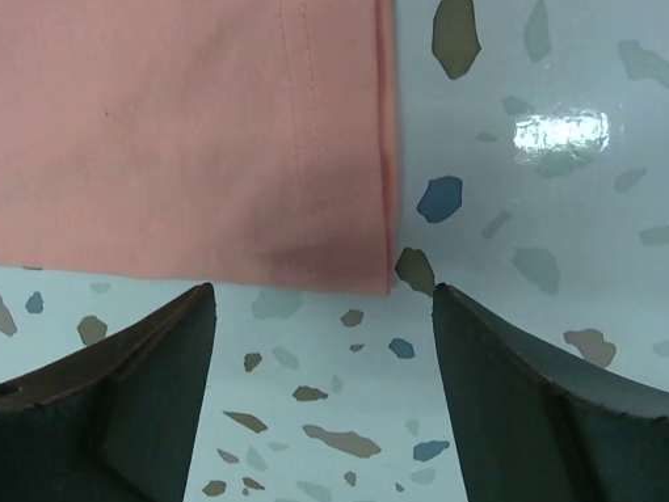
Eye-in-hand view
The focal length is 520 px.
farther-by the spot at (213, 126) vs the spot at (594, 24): 26 millimeters
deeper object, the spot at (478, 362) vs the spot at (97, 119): the spot at (97, 119)
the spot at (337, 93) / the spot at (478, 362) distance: 81 millimeters
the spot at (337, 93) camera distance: 143 millimeters
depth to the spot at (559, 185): 146 millimeters
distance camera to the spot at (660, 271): 154 millimeters
